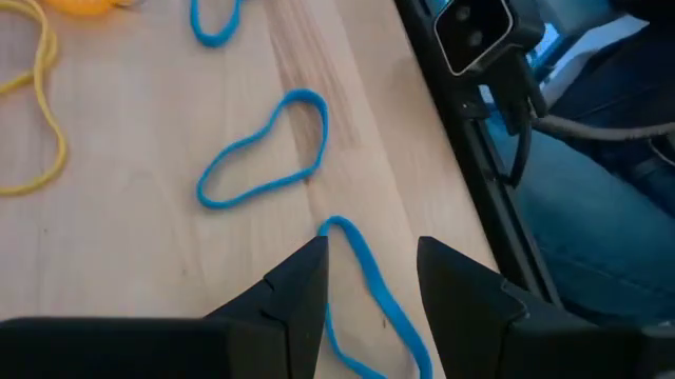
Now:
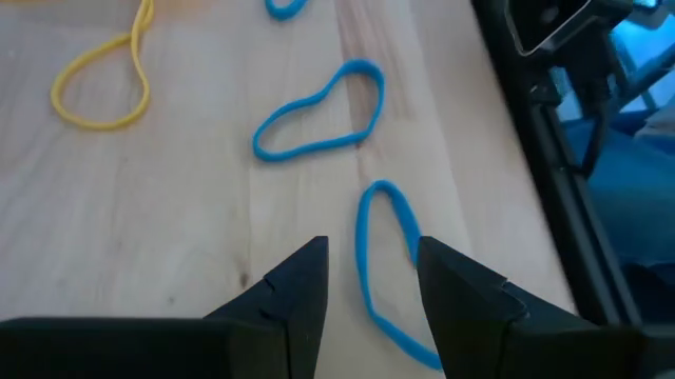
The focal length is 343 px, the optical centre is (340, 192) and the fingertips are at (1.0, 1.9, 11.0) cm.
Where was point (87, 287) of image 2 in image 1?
out of view
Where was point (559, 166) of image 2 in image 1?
[492, 177]
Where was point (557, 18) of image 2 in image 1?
[482, 42]
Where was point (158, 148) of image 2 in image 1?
[86, 210]
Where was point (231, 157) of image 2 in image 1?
[174, 209]
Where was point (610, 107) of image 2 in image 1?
[531, 125]
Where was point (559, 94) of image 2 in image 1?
[487, 109]
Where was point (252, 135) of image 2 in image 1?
[196, 182]
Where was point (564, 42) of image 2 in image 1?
[489, 64]
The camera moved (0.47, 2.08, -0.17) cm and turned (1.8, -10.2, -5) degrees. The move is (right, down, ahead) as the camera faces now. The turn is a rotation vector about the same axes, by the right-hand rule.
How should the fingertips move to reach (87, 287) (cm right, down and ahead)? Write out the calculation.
In image 1: out of view, so can't triangulate
Estimated depth: about 11.1 cm
Right of the camera = (x - centre x) * depth / focal length = (87 - 340) * 11.1 / 343 = -8.2 cm
Down from the camera = (y - centre y) * depth / focal length = (287 - 192) * 11.1 / 343 = 3.1 cm
Offset = (right, down, depth) - fingertips = (-8.2, 3.1, 11.1) - (1.0, 1.9, 11.0) = (-9.2, 1.2, 0.1) cm
Between the fingers? no
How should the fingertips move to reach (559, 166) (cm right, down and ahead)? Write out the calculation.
In image 1: (492, 177)
Lens distortion: small
Without the rotation = (492, 177) rotated by (-1.8, 10.2, 5) degrees = (572, 204)
Shift in y = 204 - 166 = 38 px
Pixels from centre = 204 - 192 = 12 px
Depth = (focal length * move down - pixels from centre * move ahead) / shift = (343 * 2.08 - 12 * (-0.17)) / 38 = (713.44 - (-2.04)) / 38 = 715.48 / 38 = 18.8 cm
Right of the camera: about 12.2 cm
Down from the camera: about -1.4 cm
Offset = (right, down, depth) - fingertips = (12.2, -1.4, 18.8) - (1.0, 1.9, 11.0) = (11.2, -3.3, 7.8) cm
Between the fingers? no
